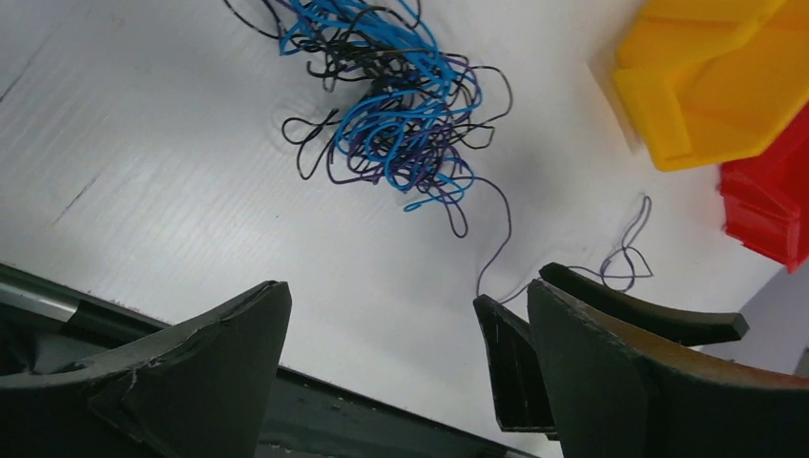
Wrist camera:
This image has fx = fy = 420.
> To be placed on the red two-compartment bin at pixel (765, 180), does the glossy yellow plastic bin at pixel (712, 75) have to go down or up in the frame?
down
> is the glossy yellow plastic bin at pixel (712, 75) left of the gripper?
no
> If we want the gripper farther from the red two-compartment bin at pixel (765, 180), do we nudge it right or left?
left
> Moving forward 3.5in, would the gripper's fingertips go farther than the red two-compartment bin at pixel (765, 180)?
no
